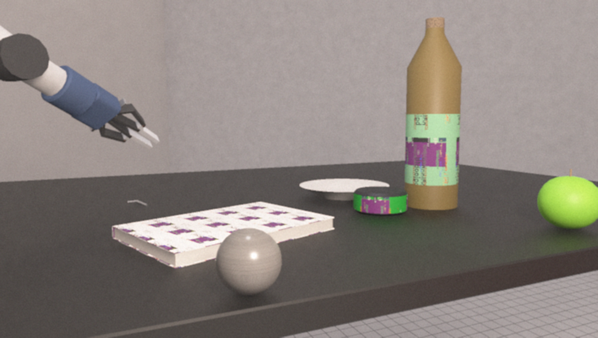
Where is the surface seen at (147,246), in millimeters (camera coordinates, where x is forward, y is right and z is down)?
(512, -170, 86)

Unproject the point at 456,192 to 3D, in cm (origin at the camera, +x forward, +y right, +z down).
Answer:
(76.0, 26.2, 3.9)

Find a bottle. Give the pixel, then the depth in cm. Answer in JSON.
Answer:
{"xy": [433, 122], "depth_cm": 73.1}

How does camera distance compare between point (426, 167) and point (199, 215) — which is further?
point (426, 167)

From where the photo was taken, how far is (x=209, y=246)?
1.608 feet

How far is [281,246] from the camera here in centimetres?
54.1

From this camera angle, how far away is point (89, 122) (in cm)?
82.4

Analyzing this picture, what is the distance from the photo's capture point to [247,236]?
37.7 cm

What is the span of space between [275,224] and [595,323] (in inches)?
68.21

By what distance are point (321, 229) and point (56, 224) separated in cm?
38.4

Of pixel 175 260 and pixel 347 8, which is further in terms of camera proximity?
pixel 347 8

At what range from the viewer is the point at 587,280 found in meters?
2.208

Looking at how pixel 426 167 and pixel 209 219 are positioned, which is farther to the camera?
pixel 426 167

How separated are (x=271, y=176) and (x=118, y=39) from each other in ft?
10.249

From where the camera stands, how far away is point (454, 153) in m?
0.744

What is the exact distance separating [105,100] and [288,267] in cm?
52.5

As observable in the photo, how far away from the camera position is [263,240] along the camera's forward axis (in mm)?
379

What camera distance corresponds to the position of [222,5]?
4149mm

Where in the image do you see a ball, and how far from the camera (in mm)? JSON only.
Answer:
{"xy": [248, 261], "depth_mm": 366}
